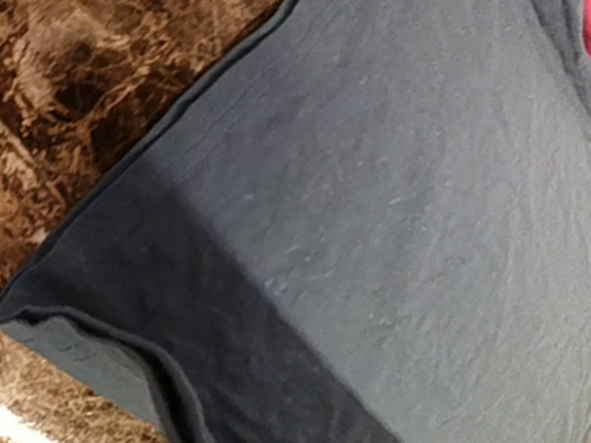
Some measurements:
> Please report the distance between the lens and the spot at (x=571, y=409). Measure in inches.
Approximately 20.8 inches.
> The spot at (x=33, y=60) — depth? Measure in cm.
Approximately 15.5 centimetres.
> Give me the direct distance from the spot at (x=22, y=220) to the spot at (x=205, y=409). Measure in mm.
Approximately 115 millimetres.
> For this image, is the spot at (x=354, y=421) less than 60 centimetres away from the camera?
Yes.
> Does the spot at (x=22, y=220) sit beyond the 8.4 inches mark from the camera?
No.
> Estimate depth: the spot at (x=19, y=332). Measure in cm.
Approximately 17.0 centimetres.
